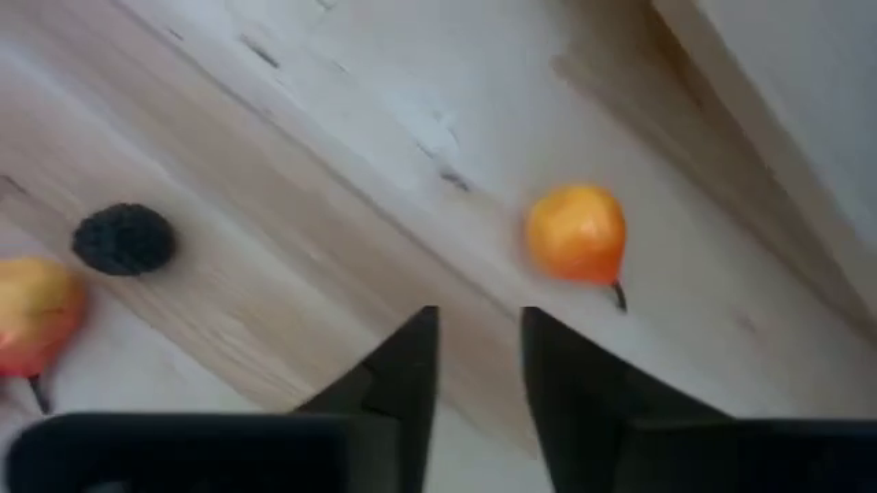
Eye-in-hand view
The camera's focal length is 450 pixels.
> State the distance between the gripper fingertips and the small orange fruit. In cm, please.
4.3
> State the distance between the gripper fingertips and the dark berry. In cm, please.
10.8
